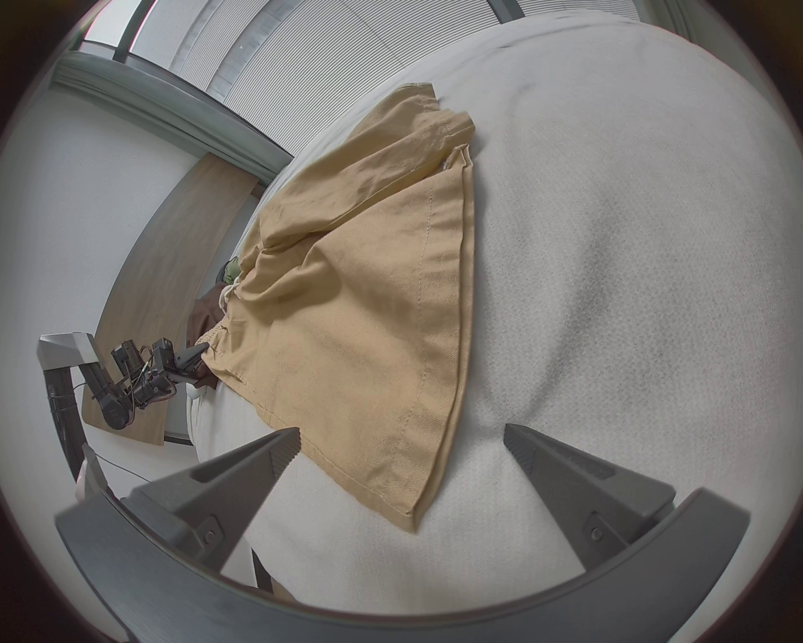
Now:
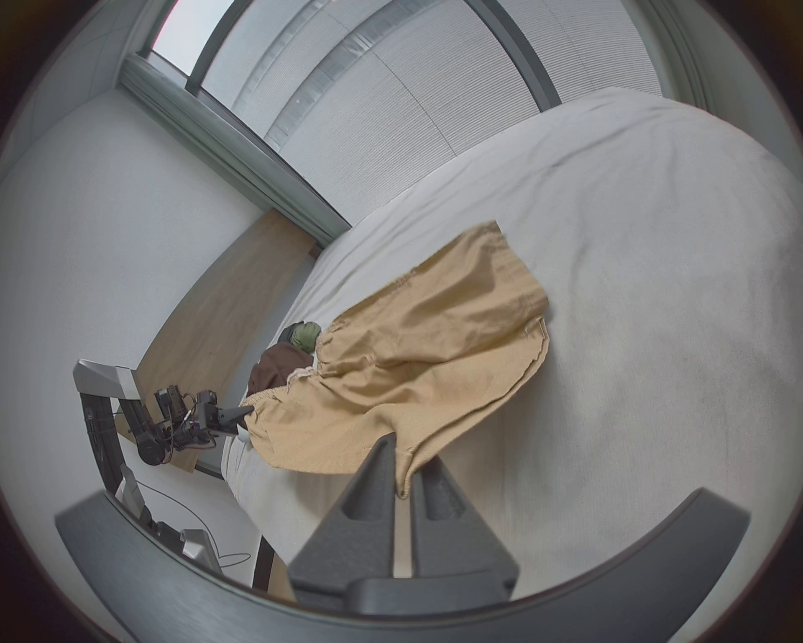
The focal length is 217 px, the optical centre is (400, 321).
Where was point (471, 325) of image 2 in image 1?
[368, 173]
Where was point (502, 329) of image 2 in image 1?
[409, 169]
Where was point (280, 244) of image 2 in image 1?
[219, 188]
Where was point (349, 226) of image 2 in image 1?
[291, 157]
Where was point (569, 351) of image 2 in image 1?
[511, 174]
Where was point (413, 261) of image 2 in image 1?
hidden
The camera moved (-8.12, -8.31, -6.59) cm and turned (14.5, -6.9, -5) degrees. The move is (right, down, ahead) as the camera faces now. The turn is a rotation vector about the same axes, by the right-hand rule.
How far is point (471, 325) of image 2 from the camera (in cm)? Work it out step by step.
In image 1: (368, 173)
Lens distortion: too large to triangulate
Estimated depth ≈ 25.1 cm
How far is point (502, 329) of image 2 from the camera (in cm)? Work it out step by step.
In image 1: (409, 169)
Lens distortion: too large to triangulate
Estimated depth ≈ 23.1 cm
